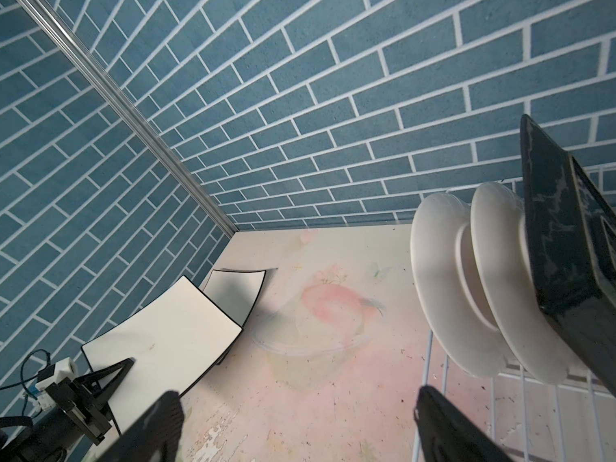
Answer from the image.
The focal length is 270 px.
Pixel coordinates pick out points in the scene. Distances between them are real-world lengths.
Query: how far is it pixel (163,285) to pixel (426,346)
A rough figure will do. Spell it out.
Result: Six hundred ninety-one millimetres
Query: Which sits in front relative to the camera, pixel (163,285) or pixel (579,333)?
Result: Pixel (579,333)
Query: If I'm looking through this camera, how far away is pixel (300,189)? A rough figure will do. Spell it out.
Result: Six hundred sixty-four millimetres
Query: Between pixel (248,186) and pixel (504,37), which is nearer the lens?
Result: Pixel (504,37)
